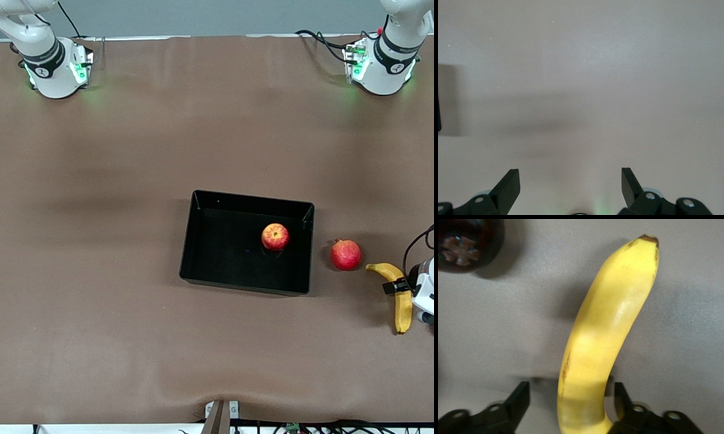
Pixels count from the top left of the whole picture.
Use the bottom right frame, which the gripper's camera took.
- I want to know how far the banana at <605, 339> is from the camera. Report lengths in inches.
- Around 4.3 in
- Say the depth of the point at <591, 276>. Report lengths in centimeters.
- Around 13.7 cm
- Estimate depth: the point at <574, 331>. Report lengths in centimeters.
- Around 11.6 cm
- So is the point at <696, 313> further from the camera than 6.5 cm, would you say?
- Yes
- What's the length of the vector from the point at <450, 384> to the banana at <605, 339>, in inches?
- Around 6.1 in
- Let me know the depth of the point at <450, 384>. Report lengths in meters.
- Around 0.161 m
